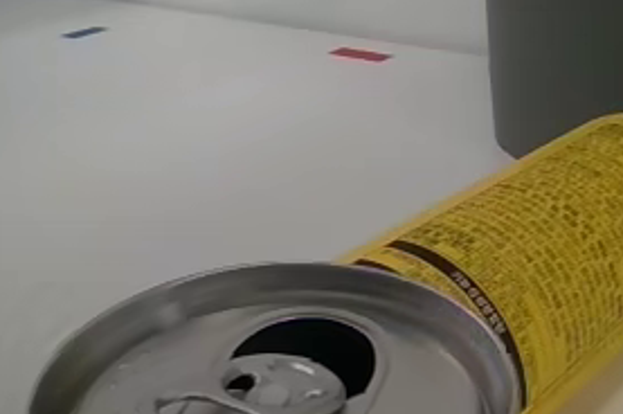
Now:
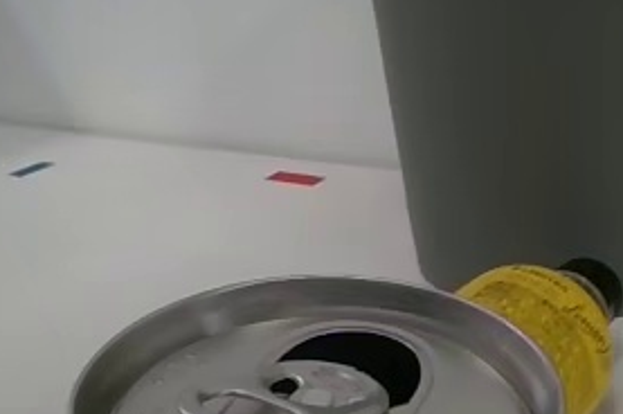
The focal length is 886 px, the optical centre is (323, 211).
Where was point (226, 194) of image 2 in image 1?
[286, 65]
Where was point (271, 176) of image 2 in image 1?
[333, 52]
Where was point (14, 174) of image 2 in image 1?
[65, 36]
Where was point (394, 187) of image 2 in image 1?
[465, 68]
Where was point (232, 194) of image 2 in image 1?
[294, 65]
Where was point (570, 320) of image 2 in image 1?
out of view
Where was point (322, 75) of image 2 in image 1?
out of view
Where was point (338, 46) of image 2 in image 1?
out of view
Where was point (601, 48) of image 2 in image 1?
out of view
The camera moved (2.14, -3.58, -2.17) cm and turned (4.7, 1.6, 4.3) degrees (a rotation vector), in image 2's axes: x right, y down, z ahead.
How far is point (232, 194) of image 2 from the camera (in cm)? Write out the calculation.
Match in image 1: (294, 65)
Lens distortion: small
Without the rotation = (294, 65) rotated by (-4.7, -1.6, -4.3) degrees = (262, 142)
Disparity in y = 142 − 194 = -52 px
Pixels from centre = 142 − 211 = -69 px
Depth = (focal length × move down − pixels from centre × move ahead) / disparity = (886 × (-3.58) − (-69) × (-2.17)) / (-52) = (-3171.88 − 149.73) / (-52) = -3321.61 / (-52) = 63.9 cm
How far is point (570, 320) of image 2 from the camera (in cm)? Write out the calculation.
Match in image 1: out of view, so can't triangulate
Depth ≈ 29.4 cm
